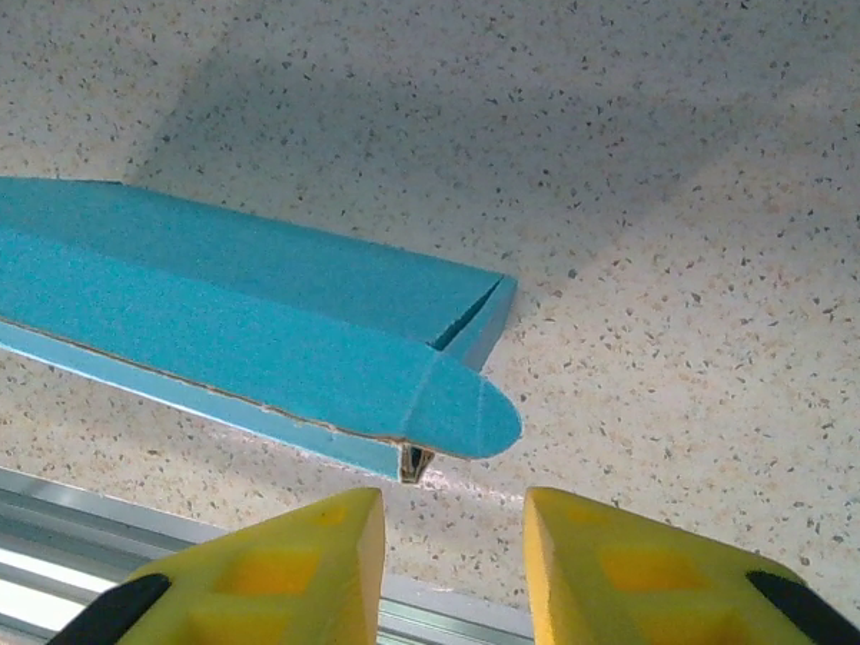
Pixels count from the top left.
fingertip-to-thin blue paper box @ (342, 348) lateral offset (centimetres):
left by 2.4
the thin blue paper box @ (342, 348) ahead of fingertips along the tool axis (centimetres):
4.0
